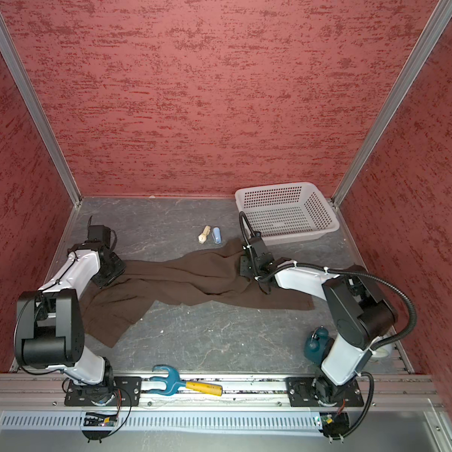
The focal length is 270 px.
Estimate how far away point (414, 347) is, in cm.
83.9
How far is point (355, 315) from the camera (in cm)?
48.4
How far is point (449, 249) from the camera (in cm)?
72.3
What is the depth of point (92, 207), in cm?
120.5
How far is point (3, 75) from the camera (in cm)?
80.5
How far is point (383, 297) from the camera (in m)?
0.51
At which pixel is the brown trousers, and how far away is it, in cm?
(212, 274), 96.4 cm
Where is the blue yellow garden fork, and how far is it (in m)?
(173, 378), 0.770 m
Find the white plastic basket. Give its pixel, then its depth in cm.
(283, 213), 117.9 cm
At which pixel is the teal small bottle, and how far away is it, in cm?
(314, 347), 76.1 cm
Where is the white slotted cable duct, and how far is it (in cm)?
(221, 422), 71.5 cm
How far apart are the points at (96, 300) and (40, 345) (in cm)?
44.8
